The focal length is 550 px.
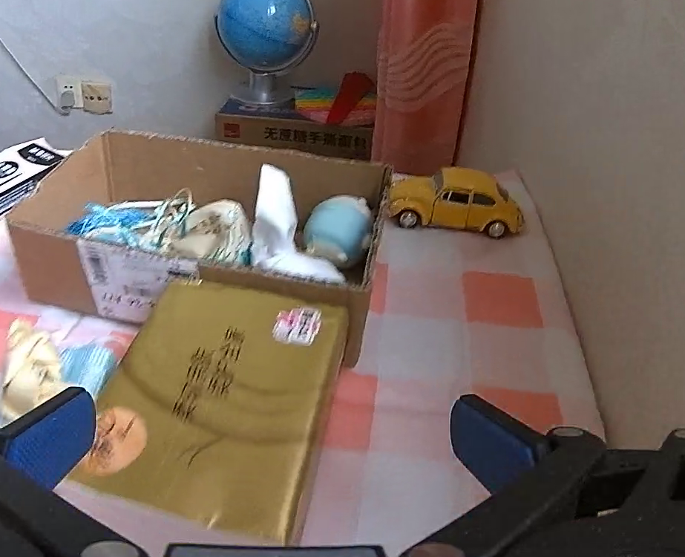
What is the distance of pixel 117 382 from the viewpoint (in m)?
0.223

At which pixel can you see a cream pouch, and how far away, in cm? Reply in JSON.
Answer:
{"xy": [31, 368], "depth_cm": 23.3}

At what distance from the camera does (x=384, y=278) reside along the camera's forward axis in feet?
1.305

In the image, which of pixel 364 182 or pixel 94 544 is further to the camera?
pixel 364 182

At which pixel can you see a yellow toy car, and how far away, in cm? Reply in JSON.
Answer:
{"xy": [458, 201], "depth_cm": 43.9}

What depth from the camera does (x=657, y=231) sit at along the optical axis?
27.7 centimetres

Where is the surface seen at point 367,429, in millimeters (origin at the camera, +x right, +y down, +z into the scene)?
(14, 81, 290)

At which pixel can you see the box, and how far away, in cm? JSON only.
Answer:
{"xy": [116, 164], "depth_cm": 41.3}

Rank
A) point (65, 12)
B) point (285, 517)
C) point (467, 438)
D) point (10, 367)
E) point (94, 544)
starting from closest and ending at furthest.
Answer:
point (94, 544) → point (467, 438) → point (285, 517) → point (10, 367) → point (65, 12)

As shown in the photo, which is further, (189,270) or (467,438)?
(189,270)

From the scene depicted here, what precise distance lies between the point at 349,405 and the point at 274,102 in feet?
3.159

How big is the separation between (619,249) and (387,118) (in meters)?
0.617

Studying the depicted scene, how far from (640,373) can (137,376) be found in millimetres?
262

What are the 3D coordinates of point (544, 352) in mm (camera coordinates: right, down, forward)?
(133, 48, 344)

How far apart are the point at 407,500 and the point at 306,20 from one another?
100.2cm

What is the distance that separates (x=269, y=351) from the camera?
0.246 meters

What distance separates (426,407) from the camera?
30.4 centimetres

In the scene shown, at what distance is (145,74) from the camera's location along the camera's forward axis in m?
1.270

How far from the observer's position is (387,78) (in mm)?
845

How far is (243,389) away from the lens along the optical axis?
0.227 m

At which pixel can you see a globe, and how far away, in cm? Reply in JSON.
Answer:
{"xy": [265, 19], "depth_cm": 99.4}

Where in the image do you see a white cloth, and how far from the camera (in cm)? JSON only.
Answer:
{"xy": [276, 212], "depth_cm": 31.0}

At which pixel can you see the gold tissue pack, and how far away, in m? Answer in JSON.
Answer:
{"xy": [213, 398], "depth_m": 0.221}
